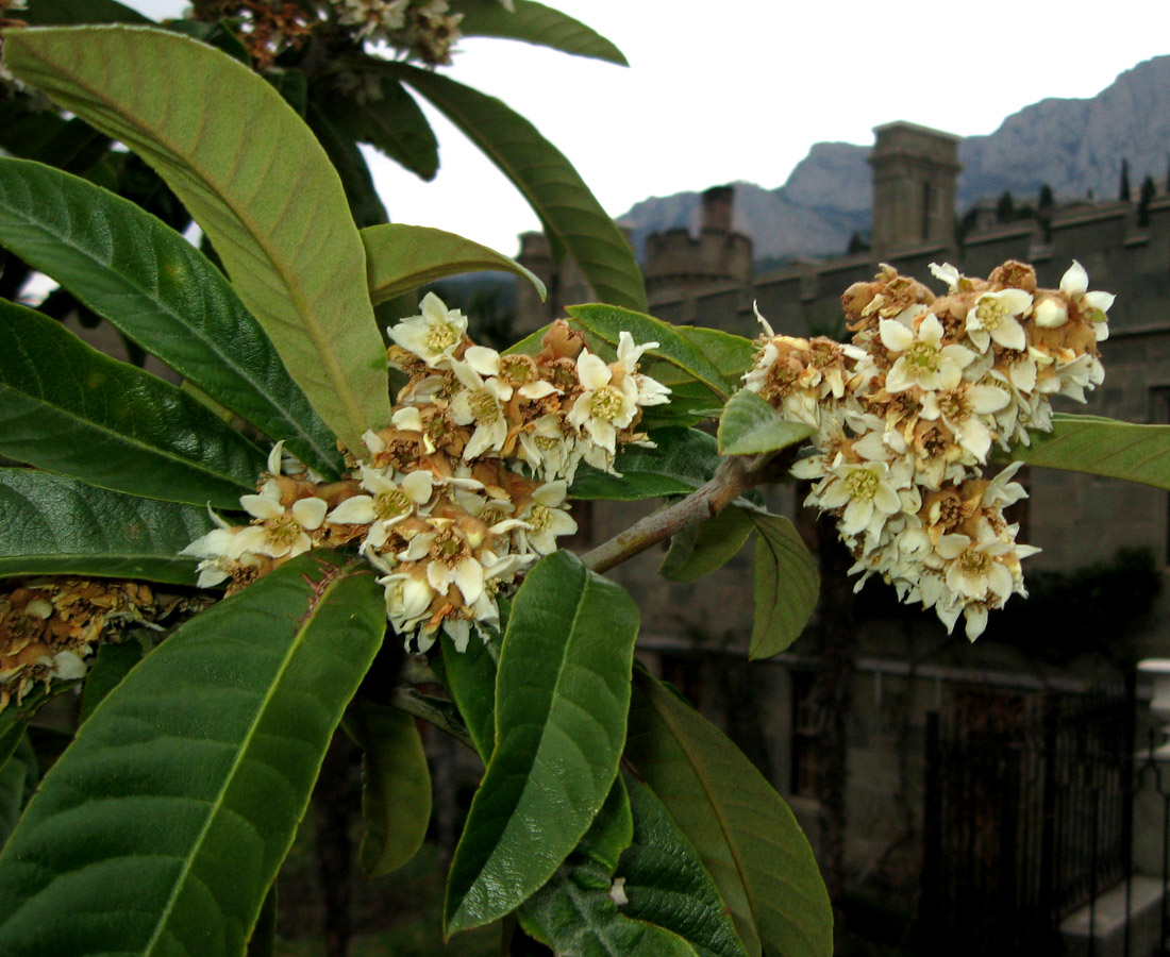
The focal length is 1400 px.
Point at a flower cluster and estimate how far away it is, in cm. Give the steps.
Location: (451, 473)
Edges: (201, 585), (654, 347)
Span in the image = √((654 - 201)² + (585 - 347)²) = 512 px
Actual span ≈ 10.4 cm
Depth = focal length · actual span / span in the image = 1400 · 10.4 / 512 = 28.4 cm
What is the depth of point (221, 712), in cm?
24.8
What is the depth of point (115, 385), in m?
0.294
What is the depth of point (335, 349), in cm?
29.3
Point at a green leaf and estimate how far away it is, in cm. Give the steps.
Location: (547, 737)
Edges: (490, 920), (592, 575)
Span in the image = √((592 - 490)² + (920 - 575)²) = 360 px
Actual span ≈ 6.6 cm
Depth = focal length · actual span / span in the image = 1400 · 6.6 / 360 = 25.7 cm
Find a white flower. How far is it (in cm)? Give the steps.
Location: (383, 503)
Edges: (338, 524), (432, 477)
Span in the image = √((432 - 338)² + (524 - 477)²) = 105 px
Actual span ≈ 2.1 cm
Depth = focal length · actual span / span in the image = 1400 · 2.1 / 105 = 28.0 cm
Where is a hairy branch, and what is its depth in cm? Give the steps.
Location: (682, 511)
Edges: (586, 565), (771, 457)
Span in the image = √((771 - 586)² + (565 - 457)²) = 214 px
Actual span ≈ 4.6 cm
Depth = focal length · actual span / span in the image = 1400 · 4.6 / 214 = 30.1 cm
